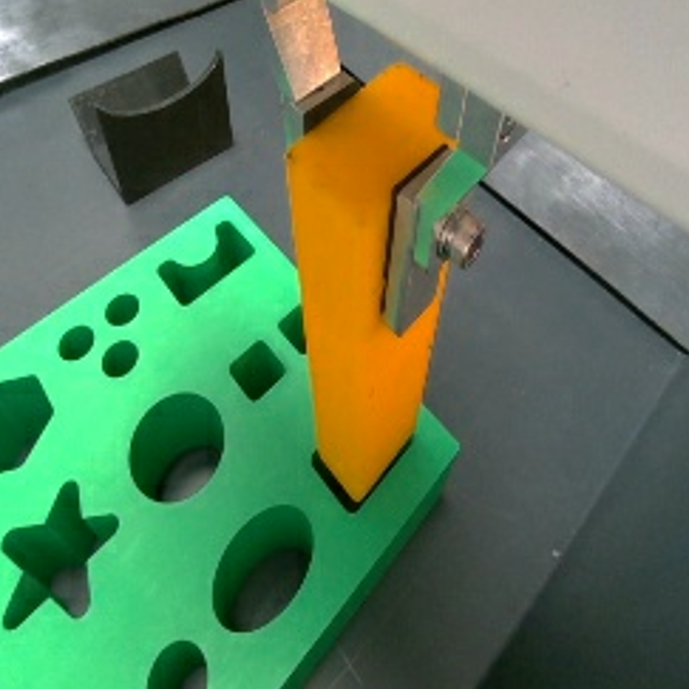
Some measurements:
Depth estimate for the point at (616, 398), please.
13in.

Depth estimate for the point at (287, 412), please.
10in.

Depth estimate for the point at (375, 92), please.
5in.

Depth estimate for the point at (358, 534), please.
9in.

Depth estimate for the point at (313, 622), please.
8in.

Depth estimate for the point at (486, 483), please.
12in.

